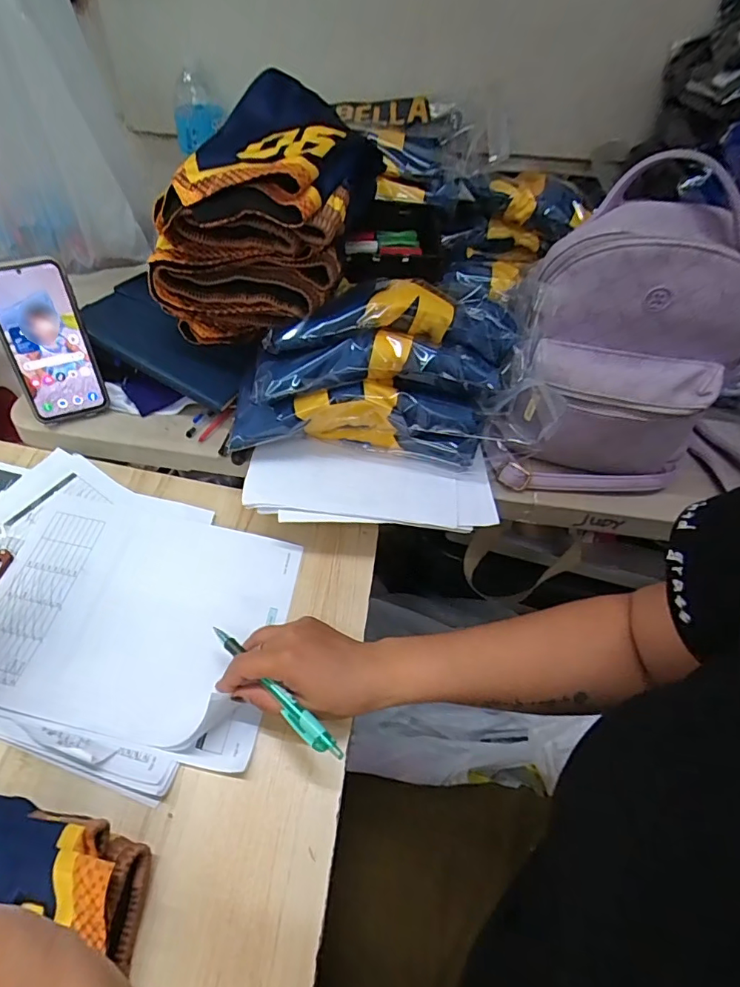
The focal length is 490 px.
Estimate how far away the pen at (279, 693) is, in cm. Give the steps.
Opposite edges: (213, 630), (342, 759)
Real size across the view: about 14.1 cm
Size in the image = sqrt((342 - 213)^2 + (759 - 630)^2) = 182 px
Distance = focal length * real size / size in the image = 490 * 14.1 / 182 = 38.0 cm
